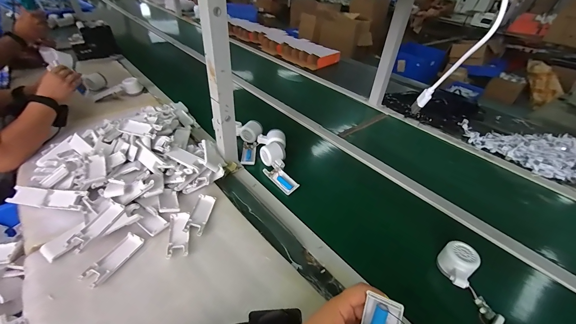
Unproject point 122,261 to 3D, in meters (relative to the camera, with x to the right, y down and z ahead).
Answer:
(-0.300, 0.180, 0.463)

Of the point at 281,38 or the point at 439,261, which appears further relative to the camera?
the point at 281,38

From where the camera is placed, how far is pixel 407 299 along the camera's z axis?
0.508 m

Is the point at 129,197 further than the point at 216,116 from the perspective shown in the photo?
No

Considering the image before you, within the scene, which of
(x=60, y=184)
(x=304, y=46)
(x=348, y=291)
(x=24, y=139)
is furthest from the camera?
(x=304, y=46)

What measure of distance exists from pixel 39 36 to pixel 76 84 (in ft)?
1.722

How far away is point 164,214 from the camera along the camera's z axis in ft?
1.741

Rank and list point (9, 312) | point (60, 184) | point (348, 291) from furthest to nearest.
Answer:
point (60, 184), point (9, 312), point (348, 291)

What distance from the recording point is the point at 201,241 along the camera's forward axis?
0.504 m

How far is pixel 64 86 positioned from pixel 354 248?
956 mm

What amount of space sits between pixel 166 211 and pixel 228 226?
0.131 metres

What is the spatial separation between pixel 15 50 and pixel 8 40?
0.043m

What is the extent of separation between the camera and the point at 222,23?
1.640ft

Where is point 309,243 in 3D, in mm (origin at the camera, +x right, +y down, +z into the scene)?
(44, 166, 524)

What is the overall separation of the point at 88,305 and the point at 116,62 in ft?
3.936

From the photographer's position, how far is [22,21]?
0.992 metres

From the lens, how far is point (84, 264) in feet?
1.456

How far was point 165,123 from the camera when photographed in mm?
708

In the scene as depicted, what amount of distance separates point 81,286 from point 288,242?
35.7 centimetres

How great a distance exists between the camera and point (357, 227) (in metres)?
0.631

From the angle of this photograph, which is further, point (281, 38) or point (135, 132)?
point (281, 38)

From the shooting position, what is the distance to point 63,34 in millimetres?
1547

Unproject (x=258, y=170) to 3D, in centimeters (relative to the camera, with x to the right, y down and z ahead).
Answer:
(-8.2, 2.4, 70.4)
